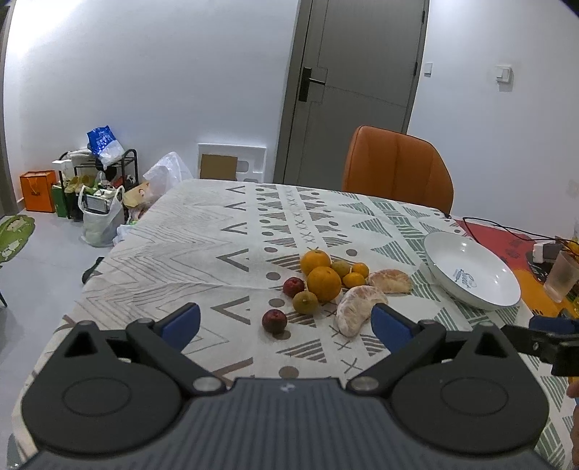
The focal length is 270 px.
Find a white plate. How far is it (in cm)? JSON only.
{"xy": [465, 268], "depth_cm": 42.7}
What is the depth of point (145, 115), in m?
1.525
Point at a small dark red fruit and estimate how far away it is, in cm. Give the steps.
Pixel: (274, 320)
Edge pixels: (268, 332), (280, 310)
Apparent size = sqrt((280 - 268)^2 + (332 - 310)^2) = 25 px
Real size ≈ 2.6 cm
Depth = focal length * real size / apparent size = 270 * 2.6 / 25 = 28.1 cm
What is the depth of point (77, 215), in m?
1.616
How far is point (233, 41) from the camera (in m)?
1.340
